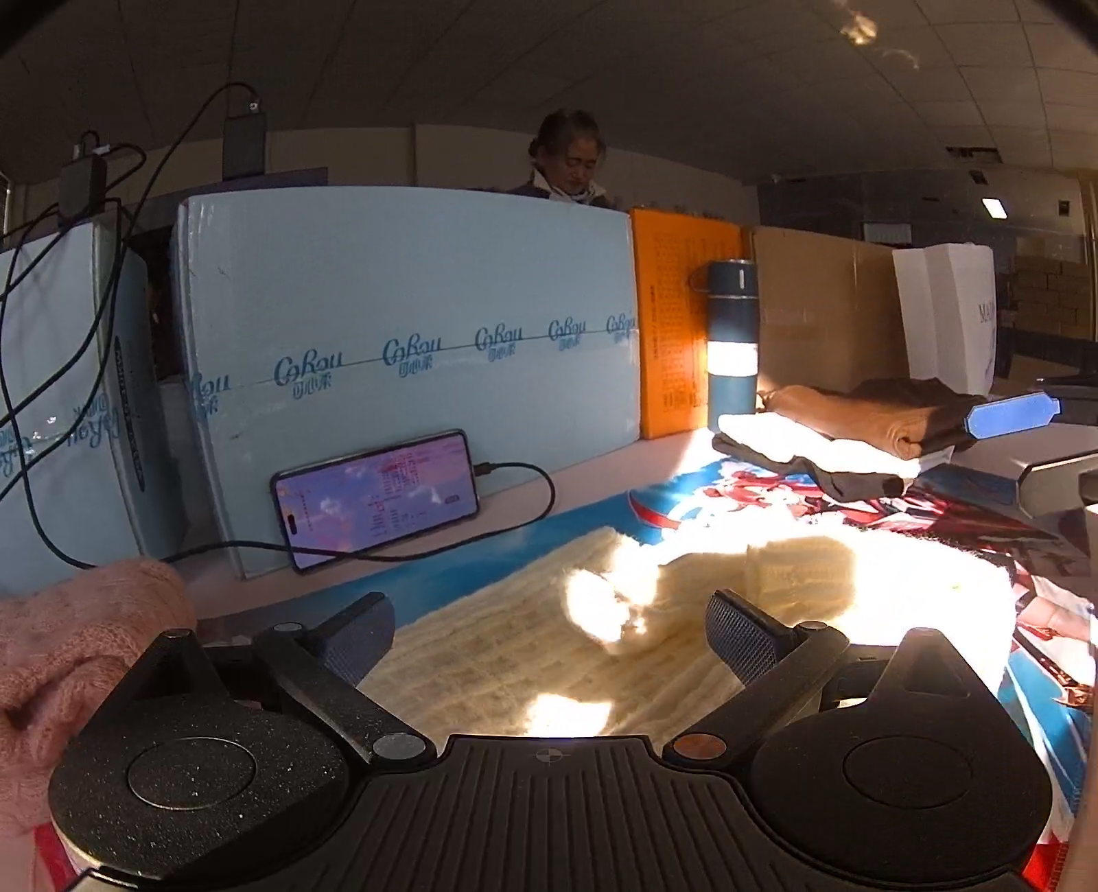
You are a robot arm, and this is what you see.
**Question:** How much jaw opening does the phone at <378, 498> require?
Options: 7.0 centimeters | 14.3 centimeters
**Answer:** 7.0 centimeters

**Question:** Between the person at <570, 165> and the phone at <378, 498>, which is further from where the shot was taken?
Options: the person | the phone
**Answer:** the person

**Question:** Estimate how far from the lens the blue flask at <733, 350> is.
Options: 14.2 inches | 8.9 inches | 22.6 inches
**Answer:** 22.6 inches

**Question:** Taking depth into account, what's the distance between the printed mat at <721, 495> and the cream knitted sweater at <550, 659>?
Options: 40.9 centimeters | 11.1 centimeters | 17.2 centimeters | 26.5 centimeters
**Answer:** 26.5 centimeters

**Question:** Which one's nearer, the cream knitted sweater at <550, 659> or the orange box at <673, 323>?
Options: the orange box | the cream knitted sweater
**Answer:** the cream knitted sweater

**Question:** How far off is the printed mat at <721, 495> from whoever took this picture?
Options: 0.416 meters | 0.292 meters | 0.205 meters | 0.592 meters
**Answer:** 0.416 meters

